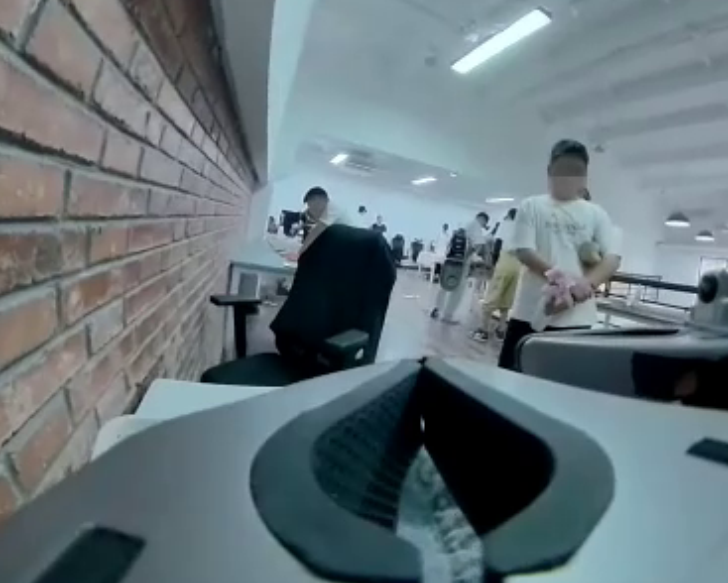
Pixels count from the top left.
Give the depth of the spot at pixel (524, 233) relative to the camera. Report lengths in m.
1.19 m
Give the depth of the spot at pixel (338, 40) relative to the camera. Report lengths in m.
2.31 m
Give the depth of the spot at pixel (215, 26) relative to the camera. Report lengths in m.
0.44 m
Give the depth of the spot at pixel (500, 66) relative to the camera. Report lengths in m.
2.48 m
Give the depth of the spot at pixel (617, 6) relative to the camera. Report lengths in m.
1.16 m
Give the depth of the spot at pixel (453, 334) relative to the camera. Report lengths in m.
3.27 m
